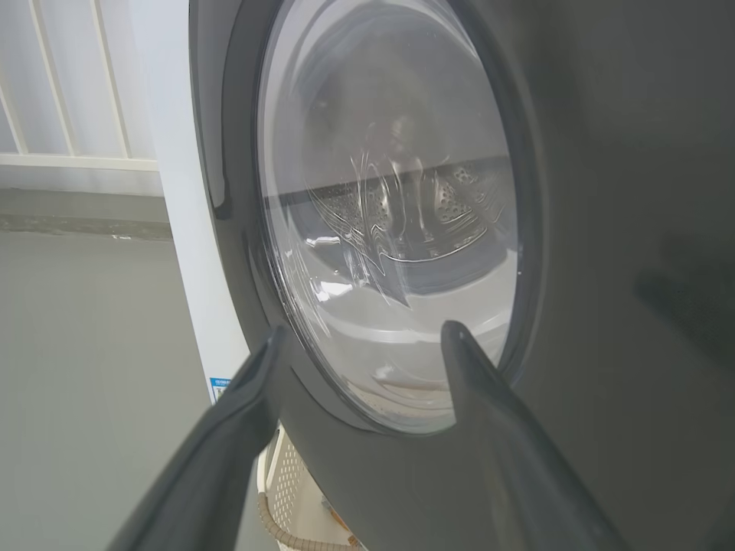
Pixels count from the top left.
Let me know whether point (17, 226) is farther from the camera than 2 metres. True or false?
false
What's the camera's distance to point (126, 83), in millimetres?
948 millimetres.
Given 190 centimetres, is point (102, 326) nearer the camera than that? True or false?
true
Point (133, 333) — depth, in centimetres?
Estimated at 80.8 centimetres.
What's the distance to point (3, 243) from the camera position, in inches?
41.9 inches or so.
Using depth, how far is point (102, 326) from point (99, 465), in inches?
The distance is about 13.7 inches.
